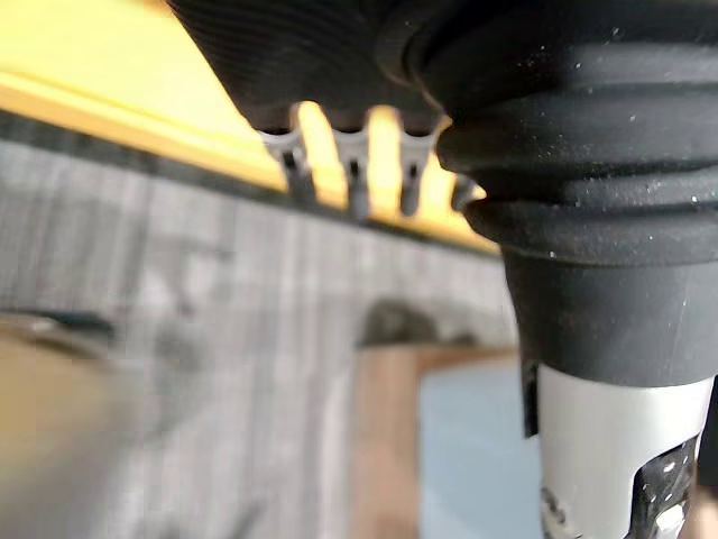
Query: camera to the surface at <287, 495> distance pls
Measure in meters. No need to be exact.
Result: Roughly 0.52 meters
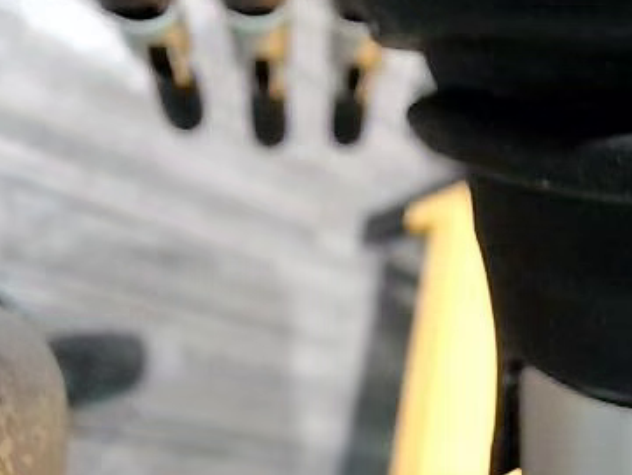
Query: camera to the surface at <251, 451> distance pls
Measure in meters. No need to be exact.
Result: Roughly 0.54 meters
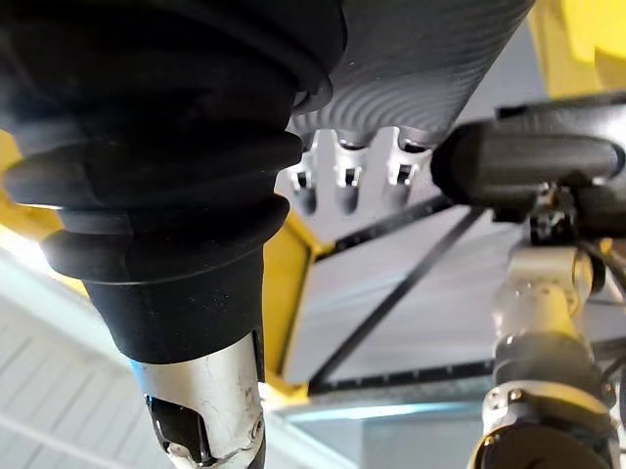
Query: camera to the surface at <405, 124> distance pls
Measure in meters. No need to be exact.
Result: Roughly 0.11 meters
